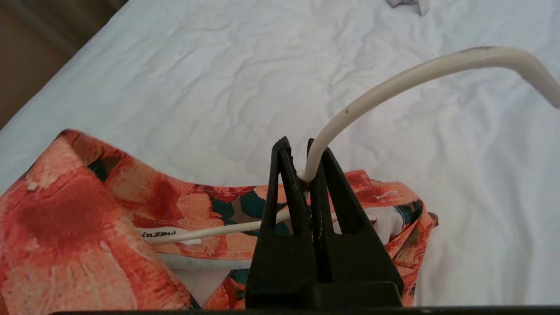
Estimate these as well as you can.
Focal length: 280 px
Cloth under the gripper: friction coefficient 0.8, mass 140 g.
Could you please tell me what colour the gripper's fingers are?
Black
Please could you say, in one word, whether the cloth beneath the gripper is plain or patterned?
Patterned
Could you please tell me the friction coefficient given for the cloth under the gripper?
The cloth's friction coefficient is given as 0.8.
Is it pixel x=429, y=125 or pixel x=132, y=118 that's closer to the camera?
pixel x=429, y=125
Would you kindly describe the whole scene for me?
A black gripper is closed around a thin, curved white object that looks like a clothes hanger. Beneath it, a red and orange cloth with dark green patches and a white label lies on a white, bed-like surface. A small part of another item is visible at the top edge.
